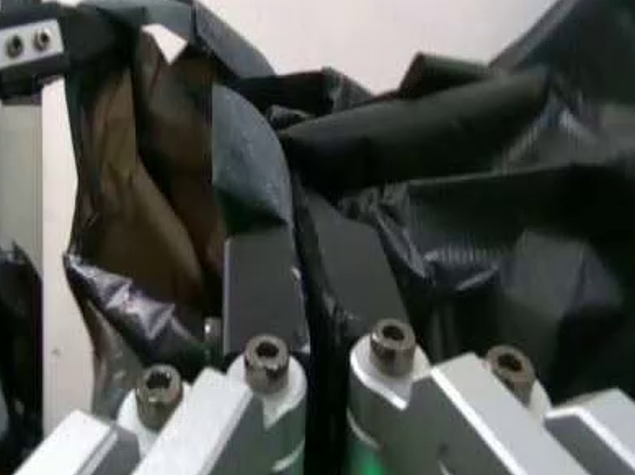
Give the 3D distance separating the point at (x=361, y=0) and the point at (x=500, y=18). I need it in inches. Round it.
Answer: The distance of the point at (x=361, y=0) from the point at (x=500, y=18) is about 5 inches.
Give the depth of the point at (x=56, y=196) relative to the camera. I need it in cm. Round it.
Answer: The depth of the point at (x=56, y=196) is 75 centimeters.
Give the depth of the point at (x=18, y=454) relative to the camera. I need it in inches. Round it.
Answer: From the viewpoint of this photo, the point at (x=18, y=454) is 30 inches away.
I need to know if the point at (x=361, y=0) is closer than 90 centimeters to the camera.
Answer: Yes
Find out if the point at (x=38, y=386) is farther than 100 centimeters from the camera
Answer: No
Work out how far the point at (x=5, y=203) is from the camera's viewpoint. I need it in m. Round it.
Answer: The point at (x=5, y=203) sits 1.04 meters from the camera.
